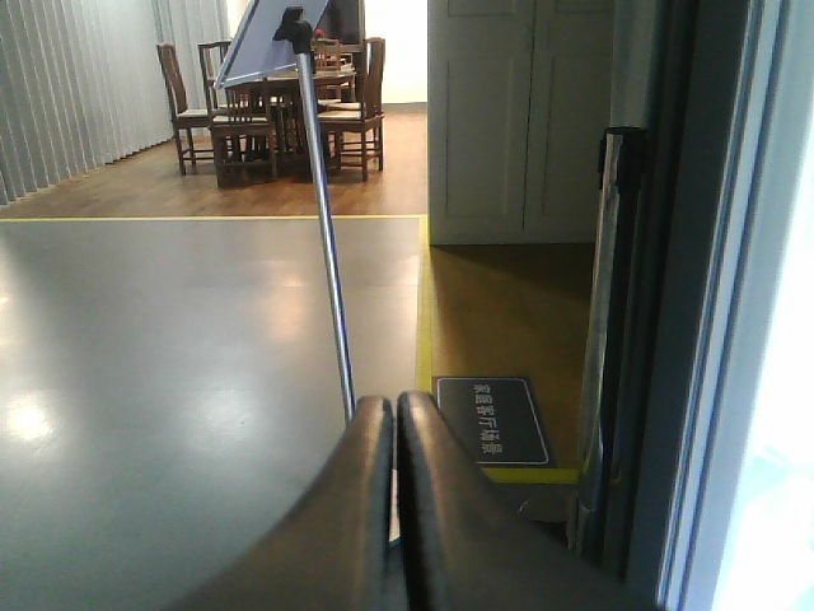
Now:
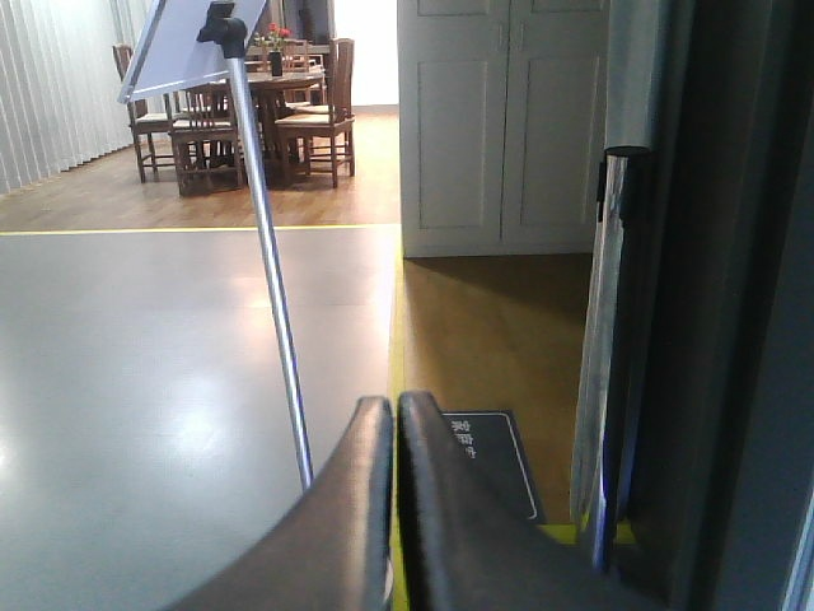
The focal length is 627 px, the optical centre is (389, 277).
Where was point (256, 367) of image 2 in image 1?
[293, 337]
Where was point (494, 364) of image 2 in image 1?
[513, 338]
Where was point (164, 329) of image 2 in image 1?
[211, 303]
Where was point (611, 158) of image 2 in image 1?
[609, 136]
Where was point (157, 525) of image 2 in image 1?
[214, 461]
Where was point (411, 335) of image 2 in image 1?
[437, 312]
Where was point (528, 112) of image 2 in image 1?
[550, 108]
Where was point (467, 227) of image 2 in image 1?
[491, 216]
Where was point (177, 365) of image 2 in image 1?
[224, 334]
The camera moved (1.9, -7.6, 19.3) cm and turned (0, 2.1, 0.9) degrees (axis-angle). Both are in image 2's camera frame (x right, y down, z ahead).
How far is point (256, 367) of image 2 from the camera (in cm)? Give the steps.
Match in image 1: (293, 337)
Lens distortion: small
With the camera's turn undone = (293, 337) rotated by (0, -2.1, -0.9) degrees = (270, 339)
Disparity in y = 339 - 367 = -28 px
Pixels from centre = 339 - 277 = 62 px
Depth = (focal length * move down - pixels from centre * move ahead) / disparity = (627 * (-7.6) - 62 * 19.3) / (-28) = (-4765.2 - 1196.6) / (-28) = -5961.8 / (-28) = 212.9 cm
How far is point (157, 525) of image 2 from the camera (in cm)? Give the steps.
Match in image 1: (214, 461)
Lens distortion: small
With the camera's turn undone = (214, 461) rotated by (0, -2.1, -0.9) degrees = (192, 466)
Disparity in y = 466 - 525 = -59 px
Pixels from centre = 466 - 277 = 189 px
Depth = (focal length * move down - pixels from centre * move ahead) / disparity = (627 * (-7.6) - 189 * 19.3) / (-59) = (-4765.2 - 3647.7) / (-59) = -8412.9 / (-59) = 142.6 cm
